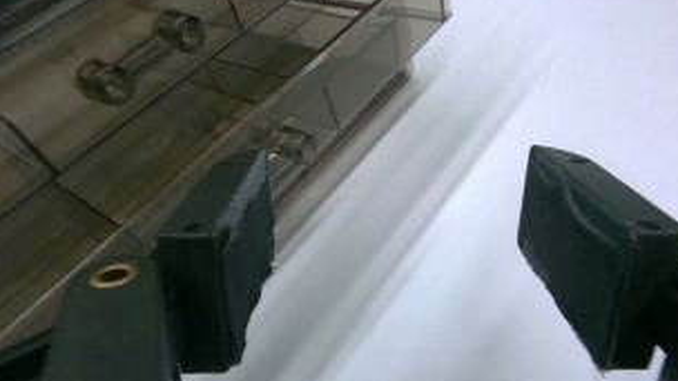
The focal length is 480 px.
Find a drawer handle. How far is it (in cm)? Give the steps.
Pixel: (105, 79)
Opposite edges: (86, 95), (200, 20)
Span in pixels = √((200 − 86)² + (95 − 20)²) = 136 px
True span ≈ 3.6 cm
Depth = focal length × true span ÷ span in pixels = 480 × 3.6 ÷ 136 = 12.7 cm
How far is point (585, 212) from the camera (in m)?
0.084
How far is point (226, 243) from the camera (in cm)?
7.8
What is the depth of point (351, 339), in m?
0.154
